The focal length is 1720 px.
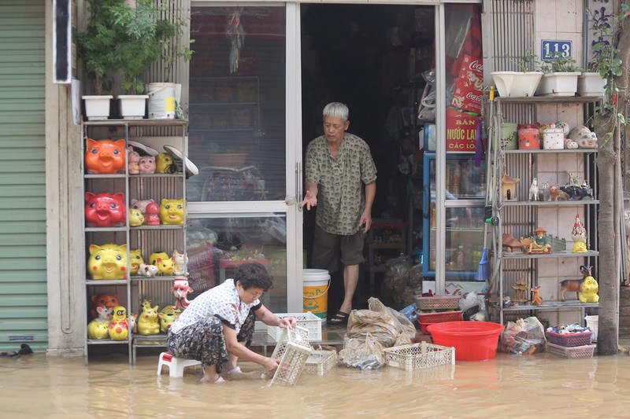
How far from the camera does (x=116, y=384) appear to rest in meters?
13.0

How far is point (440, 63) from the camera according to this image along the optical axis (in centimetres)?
1616

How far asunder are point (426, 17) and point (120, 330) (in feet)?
20.7

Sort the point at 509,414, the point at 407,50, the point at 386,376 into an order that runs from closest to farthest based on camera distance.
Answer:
the point at 509,414
the point at 386,376
the point at 407,50

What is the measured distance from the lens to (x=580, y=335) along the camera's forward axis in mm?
14695

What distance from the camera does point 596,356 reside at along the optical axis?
14.9 metres

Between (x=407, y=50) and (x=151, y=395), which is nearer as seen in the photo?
(x=151, y=395)

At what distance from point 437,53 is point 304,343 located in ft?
13.4

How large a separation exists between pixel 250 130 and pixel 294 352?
3683mm

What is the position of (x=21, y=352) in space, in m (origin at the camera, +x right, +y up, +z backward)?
(-2.52, -1.23, -14.82)

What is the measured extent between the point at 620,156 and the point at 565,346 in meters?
2.48

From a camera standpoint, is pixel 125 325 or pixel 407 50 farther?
pixel 407 50

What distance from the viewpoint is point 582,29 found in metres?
15.9

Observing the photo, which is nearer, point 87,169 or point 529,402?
point 529,402

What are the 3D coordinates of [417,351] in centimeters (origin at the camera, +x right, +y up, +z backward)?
(86, -120, -1448)

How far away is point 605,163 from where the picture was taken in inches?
576

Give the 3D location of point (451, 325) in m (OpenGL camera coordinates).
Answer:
(1.19, -1.02, -15.08)

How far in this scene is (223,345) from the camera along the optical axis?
12500 mm

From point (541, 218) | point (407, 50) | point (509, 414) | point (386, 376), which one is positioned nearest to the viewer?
point (509, 414)

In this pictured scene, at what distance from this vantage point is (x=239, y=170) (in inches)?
623

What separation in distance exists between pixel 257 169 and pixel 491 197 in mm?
2147

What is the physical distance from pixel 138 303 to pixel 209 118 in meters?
1.90

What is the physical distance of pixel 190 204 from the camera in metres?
15.6
